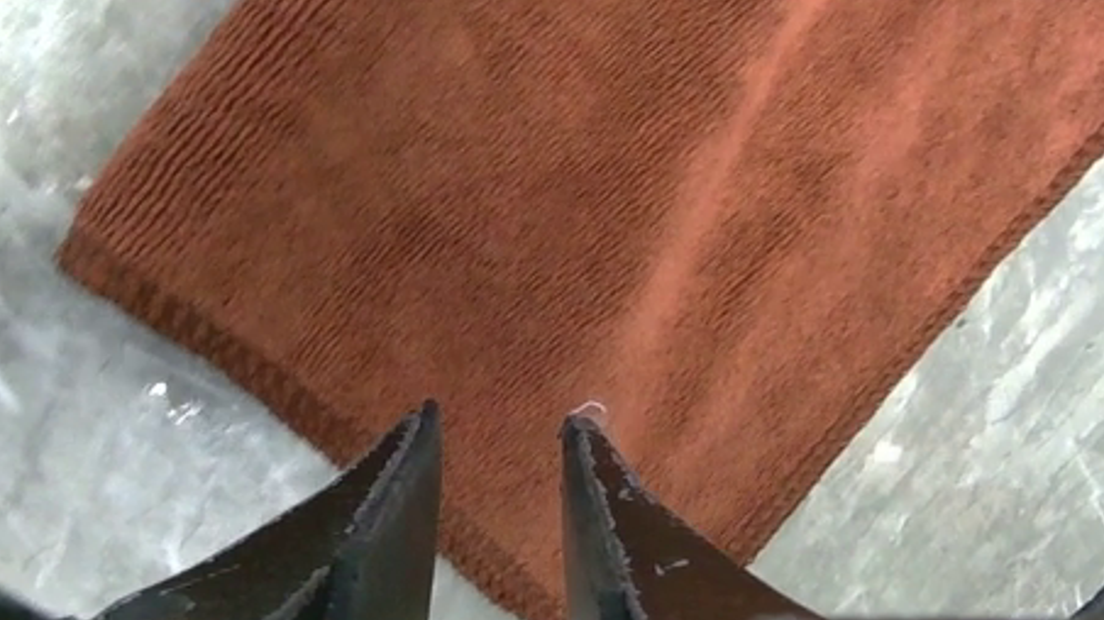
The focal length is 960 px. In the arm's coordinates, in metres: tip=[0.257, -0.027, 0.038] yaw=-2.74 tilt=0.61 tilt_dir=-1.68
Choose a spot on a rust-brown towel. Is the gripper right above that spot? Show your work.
Rust-brown towel: pixel (738, 96)
Spot straight below the gripper: (455, 363)
Error right in the image ≈ 0.054 m
Error up in the image ≈ 0.047 m
Image right, in the arm's axes = (cos(yaw), sin(yaw)) = (cos(-2.74), sin(-2.74)) = (-0.920, -0.391)
Image up, in the arm's axes = (-sin(yaw), cos(yaw)) = (0.391, -0.920)
Move = error right · image right + error up · image up = 0.054 · (-0.920, -0.391) + 0.047 · (0.391, -0.920) = (-0.031, -0.064) m
Goal = tip + move = (0.257, -0.027) + (-0.031, -0.064) = (0.226, -0.091) m
Distance to move = √((-0.031)² + (-0.064)²) = 0.071 m
Lined up (within 0.02 m)? 0.071 ≥ 0.02, so no
